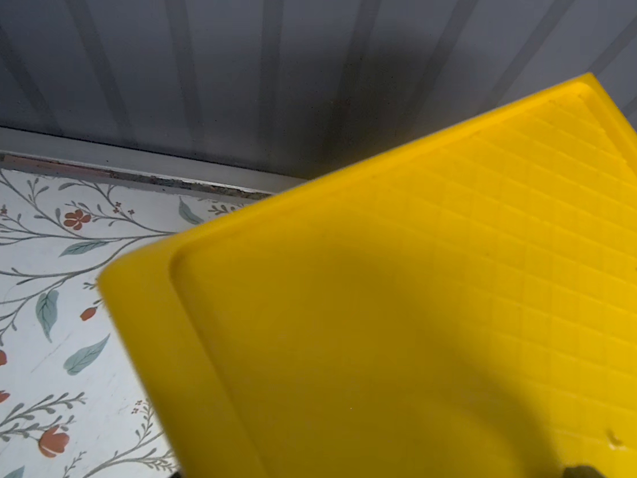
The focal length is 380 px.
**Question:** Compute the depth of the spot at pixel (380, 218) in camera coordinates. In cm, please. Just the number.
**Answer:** 10.4

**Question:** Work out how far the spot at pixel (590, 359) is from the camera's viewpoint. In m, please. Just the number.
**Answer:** 0.099

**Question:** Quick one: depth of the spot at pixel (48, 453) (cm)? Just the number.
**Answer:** 25.8

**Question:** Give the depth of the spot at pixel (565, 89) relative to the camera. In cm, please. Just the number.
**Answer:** 14.0

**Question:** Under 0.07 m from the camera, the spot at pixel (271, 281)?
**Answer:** no

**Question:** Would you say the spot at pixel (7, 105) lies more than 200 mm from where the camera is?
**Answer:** yes

